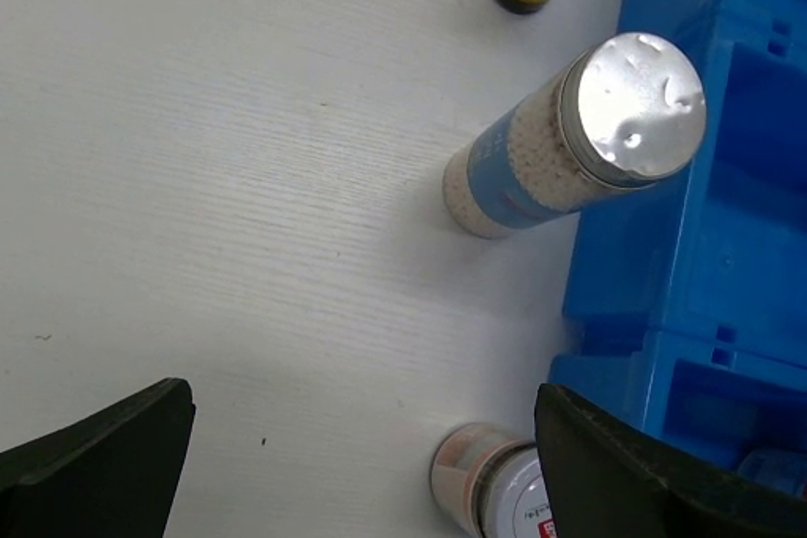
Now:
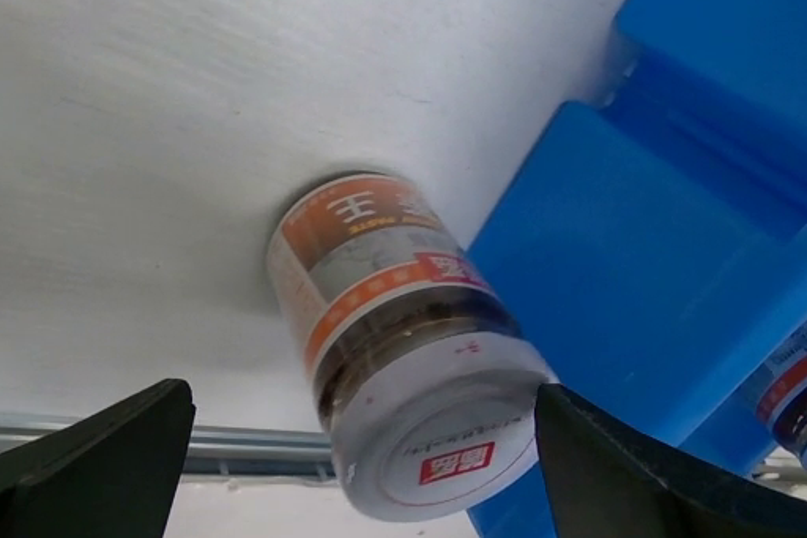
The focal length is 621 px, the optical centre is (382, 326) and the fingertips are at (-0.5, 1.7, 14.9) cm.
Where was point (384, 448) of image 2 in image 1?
[512, 514]
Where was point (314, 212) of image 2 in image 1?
[452, 445]
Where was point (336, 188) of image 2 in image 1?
[459, 432]
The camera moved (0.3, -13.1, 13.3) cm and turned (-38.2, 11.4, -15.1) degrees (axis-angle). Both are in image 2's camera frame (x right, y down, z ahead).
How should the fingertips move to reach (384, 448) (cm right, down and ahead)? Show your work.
Match in image 1: (512, 514)
Lens distortion: small
With the camera's turn undone = (512, 514) rotated by (38.2, -11.4, 15.1) degrees = (388, 99)
Shift in y = 99 - 448 = -349 px
Pixels from centre = 99 - 326 = -227 px
Depth = (focal length * move down - pixels from centre * move ahead) / shift = (621 * (-13.1) - (-227) * 13.3) / (-349) = (-8135.1 - (-3019.1)) / (-349) = -5116 / (-349) = 14.7 cm
Right of the camera = (x - centre x) * depth / focal length = (384 - 382) * 14.7 / 621 = 0.0 cm
Down from the camera = (y - centre y) * depth / focal length = (448 - 326) * 14.7 / 621 = 2.9 cm
From the fingertips = (right, down, depth) - fingertips = (0.0, 2.9, 14.7) - (-0.5, 1.7, 14.9) = (0.5, 1.2, -0.2) cm
If I closed now, would that point be between the fingertips? yes
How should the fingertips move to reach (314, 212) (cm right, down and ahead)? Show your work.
Match in image 1: (452, 445)
Lens distortion: small
With the camera's turn undone = (452, 445) rotated by (38.2, -11.4, 15.1) degrees = (349, 7)
Shift in y = 7 - 212 = -205 px
Pixels from centre = 7 - 326 = -319 px
Depth = (focal length * move down - pixels from centre * move ahead) / shift = (621 * (-13.1) - (-319) * 13.3) / (-205) = (-8135.1 - (-4242.7)) / (-205) = -3892.4 / (-205) = 19.0 cm
Right of the camera = (x - centre x) * depth / focal length = (314 - 382) * 19.0 / 621 = -2.1 cm
Down from the camera = (y - centre y) * depth / focal length = (212 - 326) * 19.0 / 621 = -3.5 cm
From the fingertips = (right, down, depth) - fingertips = (-2.1, -3.5, 19.0) - (-0.5, 1.7, 14.9) = (-1.6, -5.2, 4.1) cm
If I closed now, would that point be between the fingertips? no
